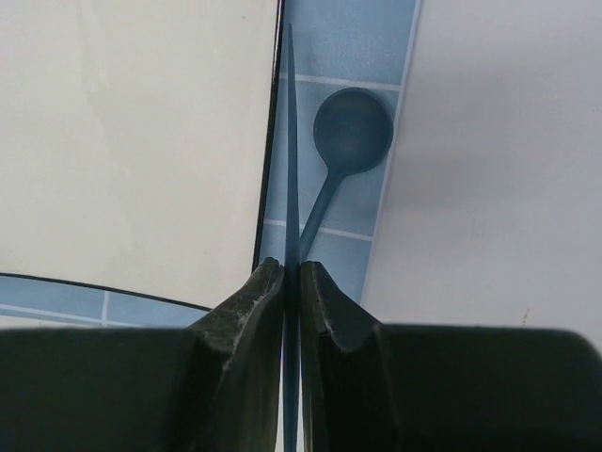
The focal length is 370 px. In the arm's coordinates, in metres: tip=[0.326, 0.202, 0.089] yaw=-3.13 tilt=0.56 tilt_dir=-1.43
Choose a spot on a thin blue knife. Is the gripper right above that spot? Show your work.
Thin blue knife: at (289, 141)
Spot straight below the gripper: (292, 269)
Gap right in the image ≈ -0.009 m
Gap up in the image ≈ 0.043 m
Image right, in the arm's axes = (cos(yaw), sin(yaw)) = (cos(-3.13), sin(-3.13)) = (-1.000, -0.012)
Image up, in the arm's axes = (-sin(yaw), cos(yaw)) = (0.012, -1.000)
Move = gap right × image right + gap up × image up = -0.009 × (-1.000, -0.012) + 0.043 × (0.012, -1.000) = (0.010, -0.043) m
Target = tip + move = (0.326, 0.202) + (0.010, -0.043) = (0.336, 0.159) m
Length of the move = √(0.010² + (-0.043)²) = 0.044 m
Lined up (within 0.02 m)? 0.044 ≥ 0.02, so no
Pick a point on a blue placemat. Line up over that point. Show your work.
Blue placemat: at (343, 28)
Spot straight below the gripper: (292, 269)
Gap right in the image ≈ 0.018 m
Gap up in the image ≈ 0.099 m
Image right, in the arm's axes = (cos(yaw), sin(yaw)) = (cos(-3.13), sin(-3.13)) = (-1.000, -0.012)
Image up, in the arm's axes = (-sin(yaw), cos(yaw)) = (0.012, -1.000)
Move = gap right × image right + gap up × image up = 0.018 × (-1.000, -0.012) + 0.099 × (0.012, -1.000) = (-0.017, -0.099) m
Target = tip + move = (0.326, 0.202) + (-0.017, -0.099) = (0.309, 0.103) m
Length of the move = √((-0.017)² + (-0.099)²) = 0.100 m
Lined up to begin with (within 0.02 m)? 0.100 ≥ 0.02, so no
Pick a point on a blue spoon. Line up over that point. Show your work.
Blue spoon: at (353, 127)
Spot straight below the gripper: (292, 269)
Gap right in the image ≈ 0.026 m
Gap up in the image ≈ 0.051 m
Image right, in the arm's axes = (cos(yaw), sin(yaw)) = (cos(-3.13), sin(-3.13)) = (-1.000, -0.012)
Image up, in the arm's axes = (-sin(yaw), cos(yaw)) = (0.012, -1.000)
Move = gap right × image right + gap up × image up = 0.026 × (-1.000, -0.012) + 0.051 × (0.012, -1.000) = (-0.025, -0.051) m
Target = tip + move = (0.326, 0.202) + (-0.025, -0.051) = (0.301, 0.151) m
Length of the move = √((-0.025)² + (-0.051)²) = 0.057 m
Lined up to begin with (within 0.02 m)? 0.057 ≥ 0.02, so no
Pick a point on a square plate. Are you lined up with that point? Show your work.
Square plate: at (133, 132)
Spot straight below the gripper: (292, 269)
Gap right in the image ≈ -0.094 m
Gap up in the image ≈ 0.048 m
Image right, in the arm's axes = (cos(yaw), sin(yaw)) = (cos(-3.13), sin(-3.13)) = (-1.000, -0.012)
Image up, in the arm's axes = (-sin(yaw), cos(yaw)) = (0.012, -1.000)
Move = gap right × image right + gap up × image up = -0.094 × (-1.000, -0.012) + 0.048 × (0.012, -1.000) = (0.095, -0.047) m
Target = tip + move = (0.326, 0.202) + (0.095, -0.047) = (0.421, 0.155) m
Length of the move = √(0.095² + (-0.047)²) = 0.106 m
Lined up (within 0.02 m)? 0.106 ≥ 0.02, so no
